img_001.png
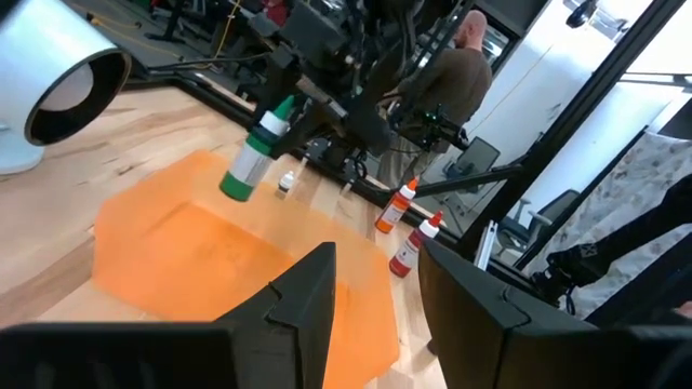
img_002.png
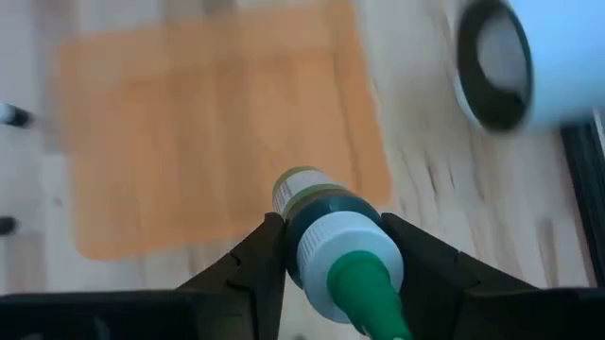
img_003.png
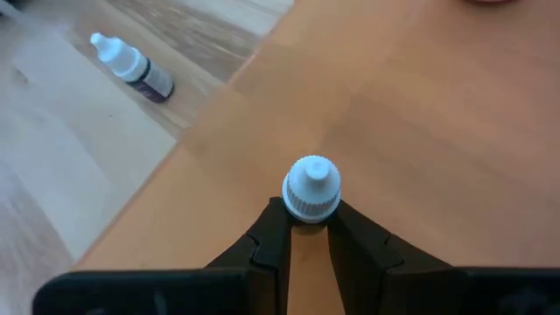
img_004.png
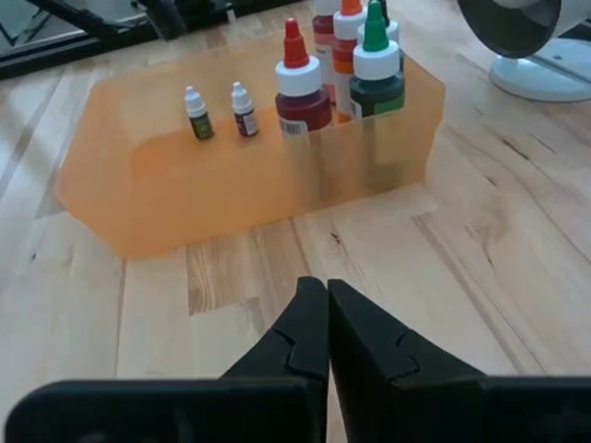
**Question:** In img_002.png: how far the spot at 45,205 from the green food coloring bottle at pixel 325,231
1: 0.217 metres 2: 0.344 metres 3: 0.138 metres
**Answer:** 2

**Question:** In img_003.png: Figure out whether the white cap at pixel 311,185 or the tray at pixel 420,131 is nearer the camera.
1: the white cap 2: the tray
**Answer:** 1

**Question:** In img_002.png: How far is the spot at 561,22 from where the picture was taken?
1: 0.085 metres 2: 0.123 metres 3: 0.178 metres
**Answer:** 3

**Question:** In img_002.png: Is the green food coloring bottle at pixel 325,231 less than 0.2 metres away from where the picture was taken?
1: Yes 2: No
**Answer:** 1

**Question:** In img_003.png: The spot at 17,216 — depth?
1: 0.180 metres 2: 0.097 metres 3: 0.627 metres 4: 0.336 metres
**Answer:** 1

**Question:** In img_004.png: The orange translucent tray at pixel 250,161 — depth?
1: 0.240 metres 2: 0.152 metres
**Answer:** 1

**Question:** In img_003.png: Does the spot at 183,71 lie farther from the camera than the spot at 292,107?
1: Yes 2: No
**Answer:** 1

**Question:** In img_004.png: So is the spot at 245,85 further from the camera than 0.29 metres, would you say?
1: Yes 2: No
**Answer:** 1

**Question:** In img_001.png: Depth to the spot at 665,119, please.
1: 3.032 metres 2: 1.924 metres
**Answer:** 1

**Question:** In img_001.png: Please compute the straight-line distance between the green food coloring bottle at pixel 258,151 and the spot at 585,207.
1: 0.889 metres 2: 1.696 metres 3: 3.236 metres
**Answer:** 3

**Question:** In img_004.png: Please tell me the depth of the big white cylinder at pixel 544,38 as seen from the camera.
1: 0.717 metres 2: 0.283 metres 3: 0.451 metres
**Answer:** 2

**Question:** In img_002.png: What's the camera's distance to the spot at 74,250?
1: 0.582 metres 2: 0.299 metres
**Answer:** 2

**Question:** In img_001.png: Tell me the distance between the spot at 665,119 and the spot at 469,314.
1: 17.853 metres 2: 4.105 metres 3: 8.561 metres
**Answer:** 2

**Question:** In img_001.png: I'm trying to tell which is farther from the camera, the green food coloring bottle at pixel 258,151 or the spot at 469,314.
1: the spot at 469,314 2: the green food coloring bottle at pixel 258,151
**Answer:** 2

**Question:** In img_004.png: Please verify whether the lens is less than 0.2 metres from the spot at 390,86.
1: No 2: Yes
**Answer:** 1

